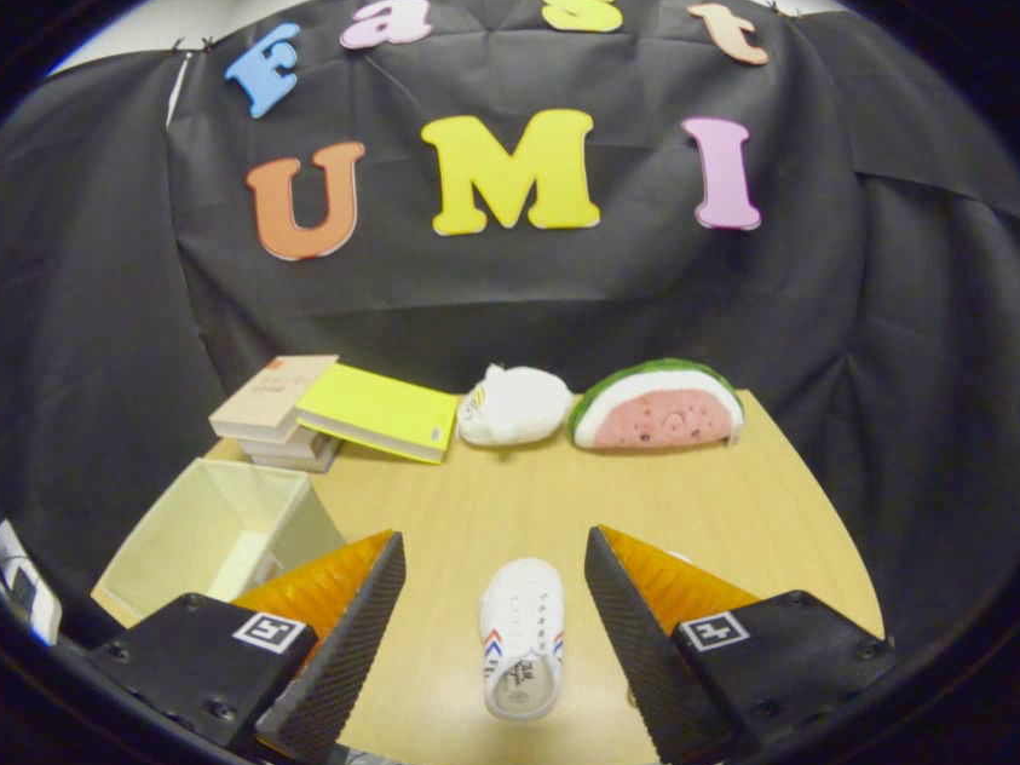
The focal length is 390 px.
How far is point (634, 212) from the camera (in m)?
0.725
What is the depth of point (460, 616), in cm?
34.5
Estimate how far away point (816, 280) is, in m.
0.716
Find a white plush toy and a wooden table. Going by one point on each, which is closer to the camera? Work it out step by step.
White plush toy: pixel (517, 404), depth ~ 61.2 cm
Wooden table: pixel (743, 498), depth ~ 45.4 cm
Compare the depths: 45.4 < 61.2
Closer: wooden table
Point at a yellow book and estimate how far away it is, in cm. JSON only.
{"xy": [381, 413], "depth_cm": 63.9}
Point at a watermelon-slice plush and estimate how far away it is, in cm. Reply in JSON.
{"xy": [658, 404], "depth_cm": 56.9}
